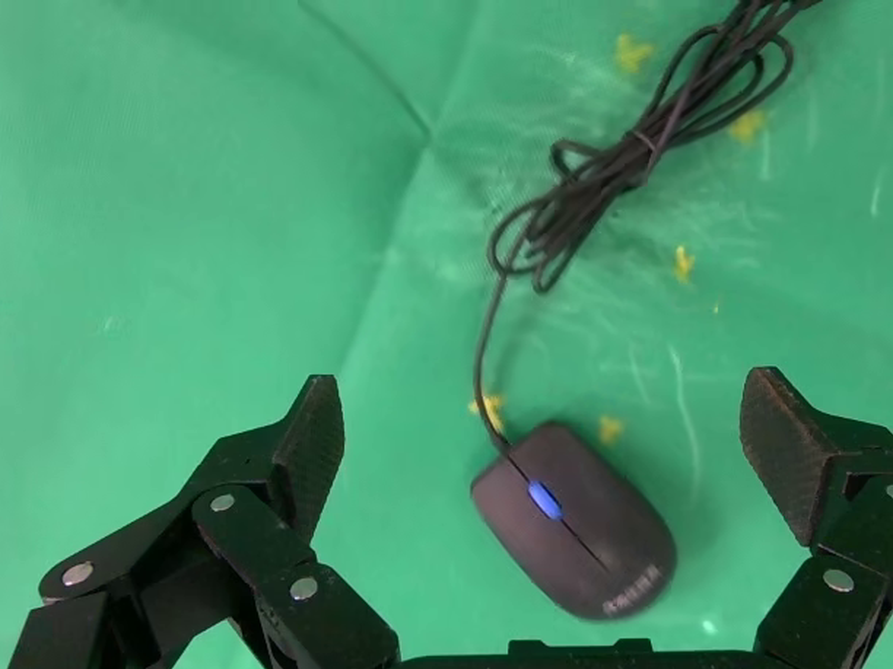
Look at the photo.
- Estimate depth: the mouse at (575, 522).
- 28.1 cm.
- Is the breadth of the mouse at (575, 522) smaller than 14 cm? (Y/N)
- Y.
